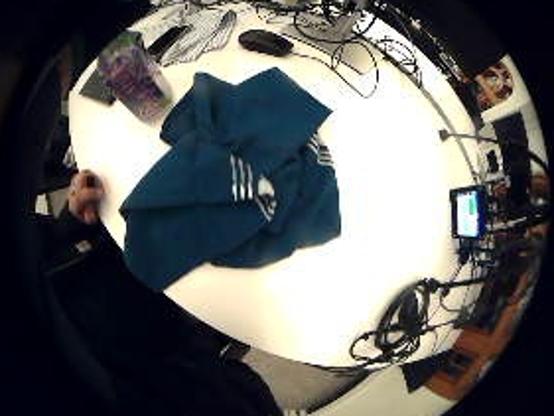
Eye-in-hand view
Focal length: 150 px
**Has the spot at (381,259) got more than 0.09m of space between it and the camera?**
Yes.

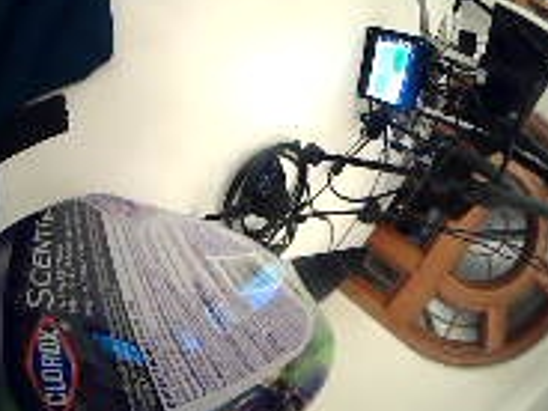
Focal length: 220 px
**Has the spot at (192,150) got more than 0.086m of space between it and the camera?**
Yes.

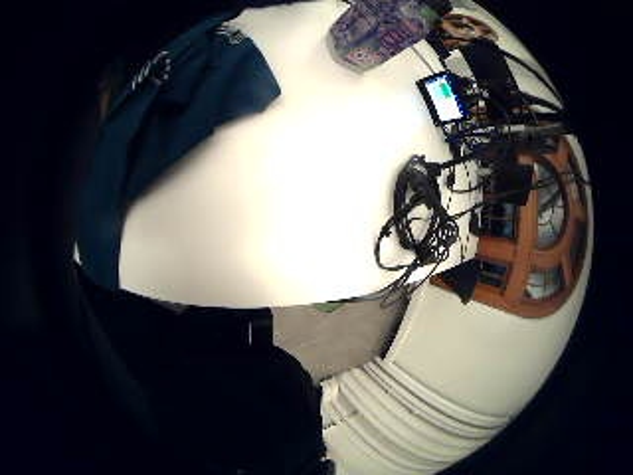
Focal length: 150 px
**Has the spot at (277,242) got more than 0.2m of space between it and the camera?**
No.

